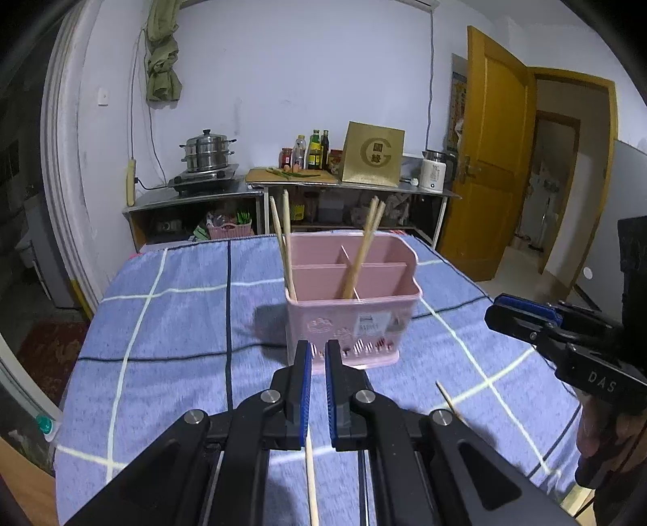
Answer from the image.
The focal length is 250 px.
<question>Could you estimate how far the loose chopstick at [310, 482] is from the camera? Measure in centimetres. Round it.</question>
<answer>Maybe 18 cm.</answer>
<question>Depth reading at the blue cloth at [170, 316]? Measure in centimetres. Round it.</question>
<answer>It's 34 cm away.</answer>
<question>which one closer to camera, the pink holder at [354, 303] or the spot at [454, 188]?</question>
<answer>The pink holder at [354, 303] is closer.</answer>
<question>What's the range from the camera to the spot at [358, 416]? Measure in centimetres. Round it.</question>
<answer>7 cm, roughly.</answer>
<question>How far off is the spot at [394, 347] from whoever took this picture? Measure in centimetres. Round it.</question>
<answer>It's 30 cm away.</answer>
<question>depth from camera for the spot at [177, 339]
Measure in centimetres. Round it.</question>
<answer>It's 31 cm away.</answer>
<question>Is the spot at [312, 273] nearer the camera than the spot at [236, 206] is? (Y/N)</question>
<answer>Y</answer>
